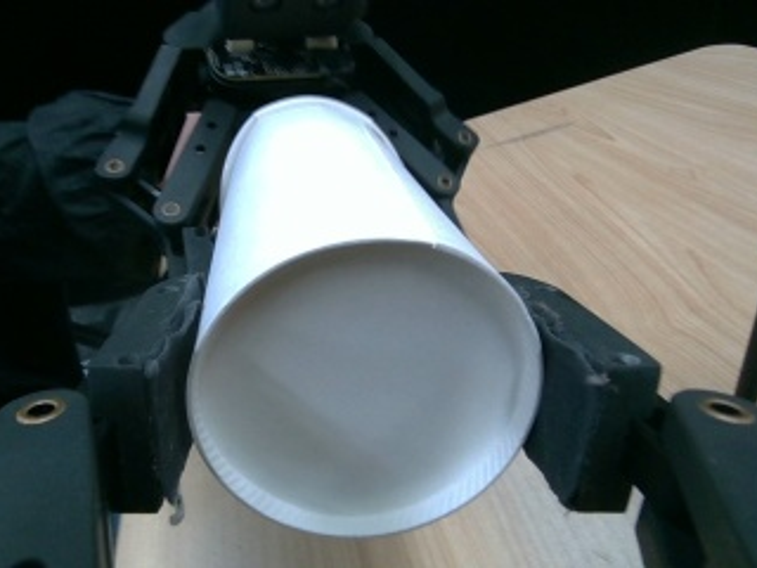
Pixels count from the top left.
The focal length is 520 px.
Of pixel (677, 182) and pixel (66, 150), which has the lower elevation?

Pixel (677, 182)

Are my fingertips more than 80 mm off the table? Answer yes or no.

Yes

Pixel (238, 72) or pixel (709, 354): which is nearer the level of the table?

Pixel (709, 354)

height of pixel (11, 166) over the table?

143 mm

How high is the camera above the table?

222 mm

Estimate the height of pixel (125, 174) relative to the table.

168 mm

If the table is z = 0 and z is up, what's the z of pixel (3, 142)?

155 mm

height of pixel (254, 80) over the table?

176 mm

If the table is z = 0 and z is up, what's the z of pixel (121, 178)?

167 mm

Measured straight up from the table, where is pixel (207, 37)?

192 mm

